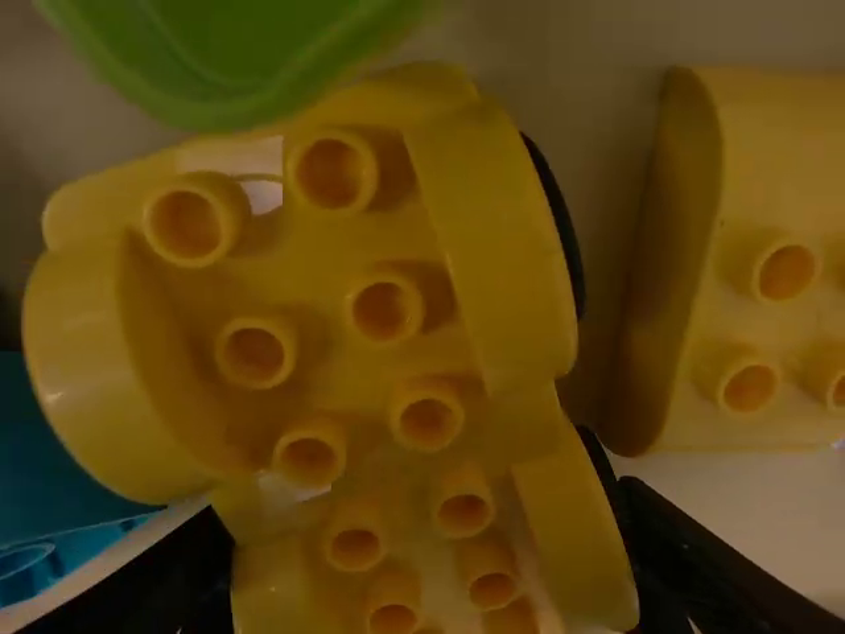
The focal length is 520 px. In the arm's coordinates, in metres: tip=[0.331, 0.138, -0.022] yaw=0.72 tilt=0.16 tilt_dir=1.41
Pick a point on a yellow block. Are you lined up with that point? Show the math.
Yellow block: at (489, 252)
Where the gripper would land: (436, 509)
Offset right in the image ≈ 0.002 m
Offset up in the image ≈ 0.054 m
Image right, in the arm's axes = (cos(yaw), sin(yaw)) = (cos(0.72), sin(0.72)) = (0.752, 0.659)
Image up, in the arm's axes = (-sin(yaw), cos(yaw)) = (-0.659, 0.752)
Move = offset right × image right + offset up × image up = 0.002 × (0.752, 0.659) + 0.054 × (-0.659, 0.752) = (-0.034, 0.042) m
Goal = tip + move = (0.331, 0.138) + (-0.034, 0.042) = (0.297, 0.180) m
Distance to move = √((-0.034)² + 0.042²) = 0.054 m
Lined up (within 0.02 m)? 0.054 ≥ 0.02, so no
